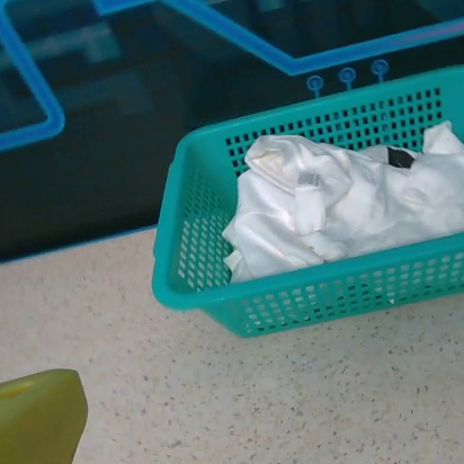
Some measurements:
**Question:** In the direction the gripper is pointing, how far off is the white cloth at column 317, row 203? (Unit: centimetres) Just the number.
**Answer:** 32.0

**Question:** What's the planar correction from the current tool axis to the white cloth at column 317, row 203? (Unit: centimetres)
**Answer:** right by 1.9, down by 9.4

